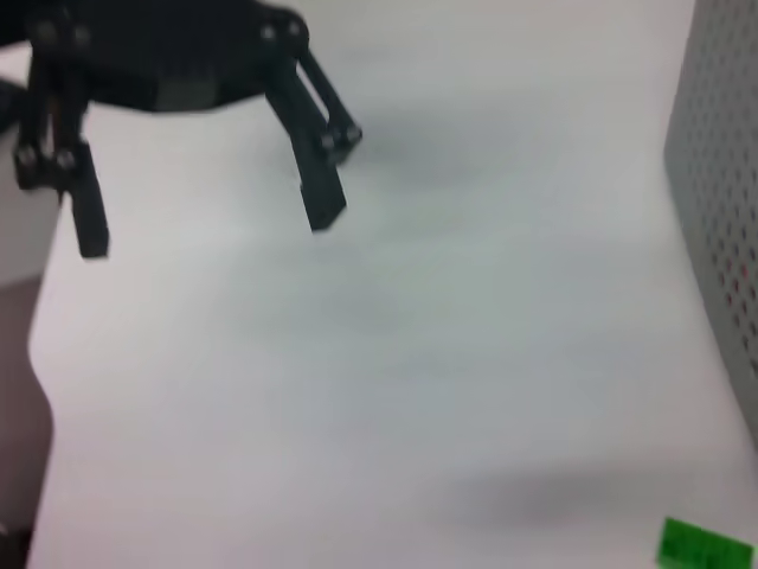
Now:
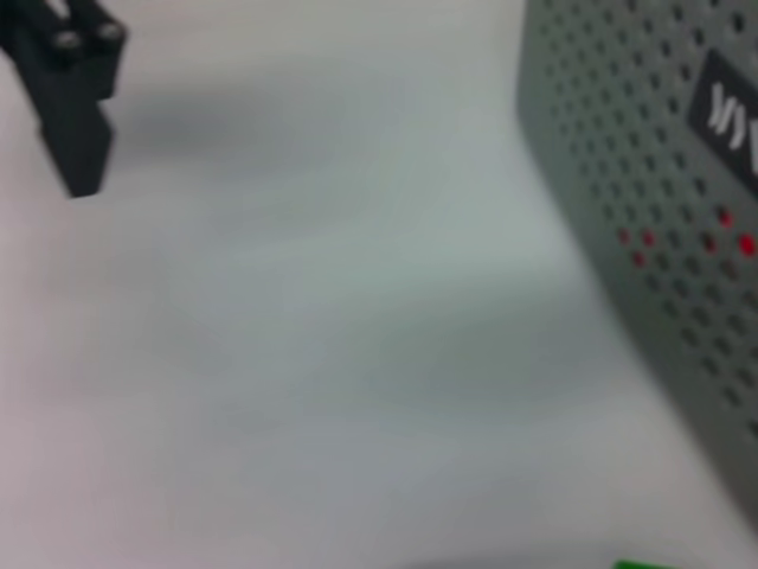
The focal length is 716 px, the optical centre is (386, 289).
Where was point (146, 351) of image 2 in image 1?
[358, 315]
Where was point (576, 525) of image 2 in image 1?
[656, 484]
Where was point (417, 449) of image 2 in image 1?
[544, 412]
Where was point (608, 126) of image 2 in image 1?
[720, 193]
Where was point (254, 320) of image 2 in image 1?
[434, 302]
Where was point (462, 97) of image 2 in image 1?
[621, 128]
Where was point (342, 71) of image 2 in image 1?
[522, 99]
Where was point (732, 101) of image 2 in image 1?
out of view
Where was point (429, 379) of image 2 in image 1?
[560, 363]
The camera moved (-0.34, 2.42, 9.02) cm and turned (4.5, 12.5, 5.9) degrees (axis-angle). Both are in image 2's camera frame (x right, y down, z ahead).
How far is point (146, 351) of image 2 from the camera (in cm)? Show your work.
Match in image 1: (358, 315)
Lens distortion: small
Without the rotation = (358, 315) rotated by (-4.5, -12.5, -5.9) degrees = (203, 385)
Parallax in x = 203 - 146 = 57 px
Pixels from centre = 203 - 386 = -183 px
Depth = (focal length * move right - pixels from centre * move ahead) / parallax = (716 * (-0.34) - (-183) * 9.02) / 57 = (-243.44 - (-1650.66)) / 57 = 1407.22 / 57 = 24.7 cm
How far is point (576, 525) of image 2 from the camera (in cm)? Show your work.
Match in image 1: (656, 484)
Lens distortion: small
Without the rotation = (656, 484) rotated by (-4.5, -12.5, -5.9) degrees = (513, 512)
Parallax in x = 513 - 576 = -63 px
Pixels from centre = 513 - 386 = 127 px
Depth = (focal length * move right - pixels from centre * move ahead) / parallax = (716 * (-0.34) - 127 * 9.02) / (-63) = (-243.44 - 1145.54) / (-63) = -1388.98 / (-63) = 22.0 cm
